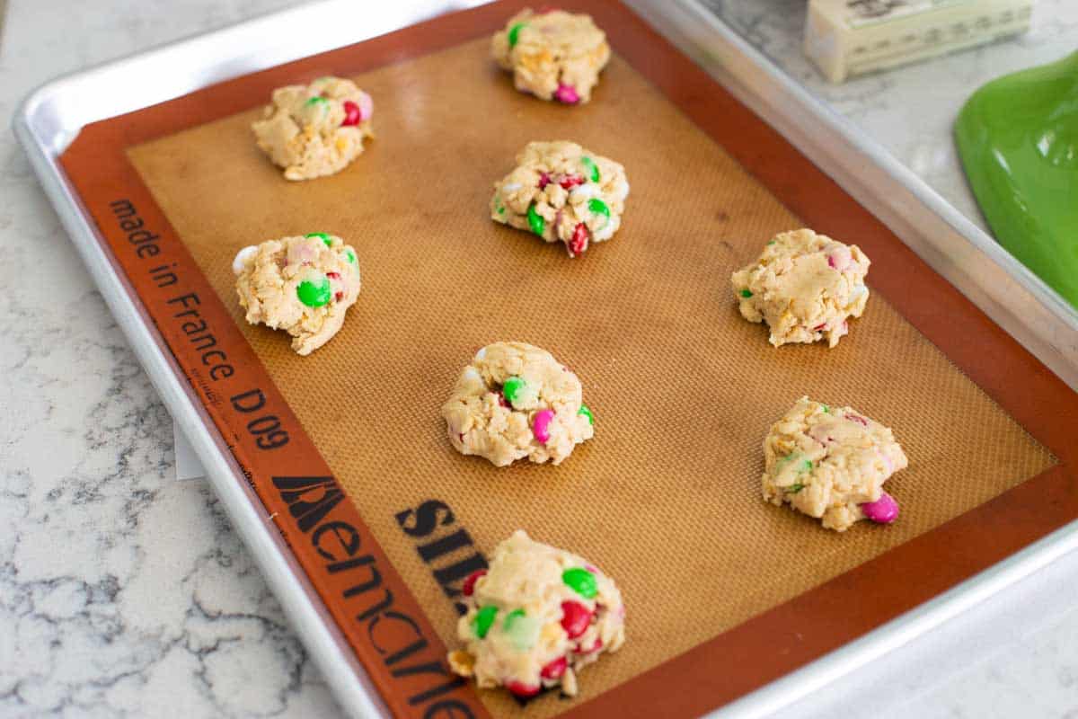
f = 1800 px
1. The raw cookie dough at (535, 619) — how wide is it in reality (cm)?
I'd say 5.5 cm.
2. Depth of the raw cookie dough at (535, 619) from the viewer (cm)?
54.8 cm from the camera.
